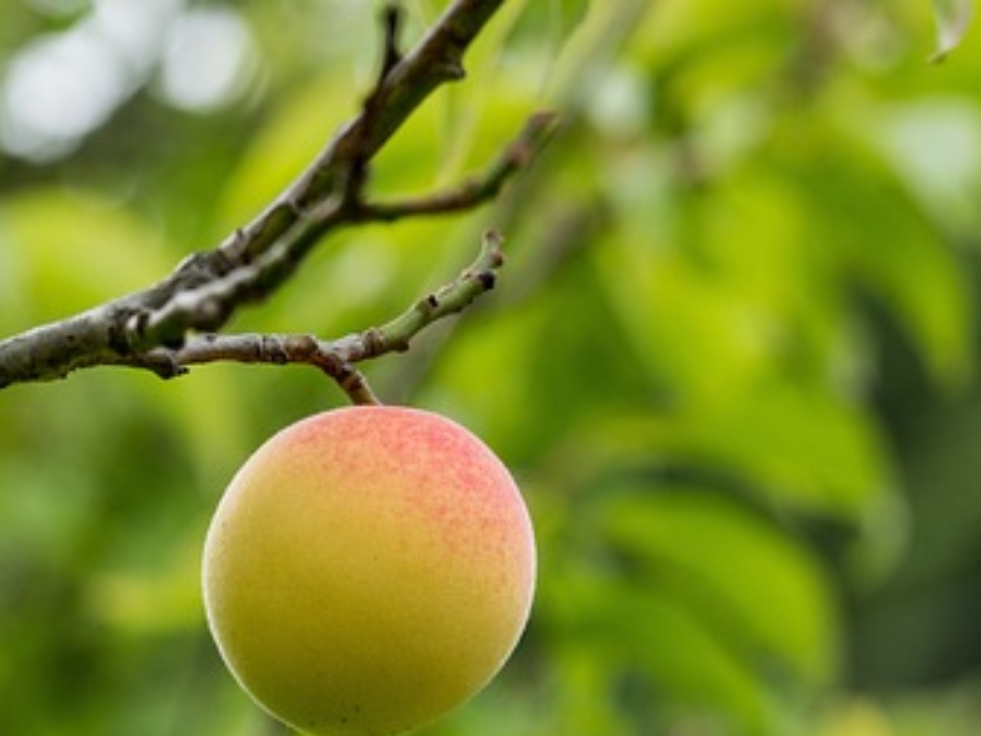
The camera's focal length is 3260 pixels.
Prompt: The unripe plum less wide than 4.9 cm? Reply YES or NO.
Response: YES

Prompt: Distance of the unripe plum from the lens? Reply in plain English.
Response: Measured from the camera, the unripe plum is 34.8 cm away.

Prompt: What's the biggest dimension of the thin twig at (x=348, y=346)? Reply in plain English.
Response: Along its longest axis, the thin twig at (x=348, y=346) measures 3.7 cm.

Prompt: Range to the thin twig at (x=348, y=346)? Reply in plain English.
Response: The thin twig at (x=348, y=346) has a depth from the camera of 34.3 cm.

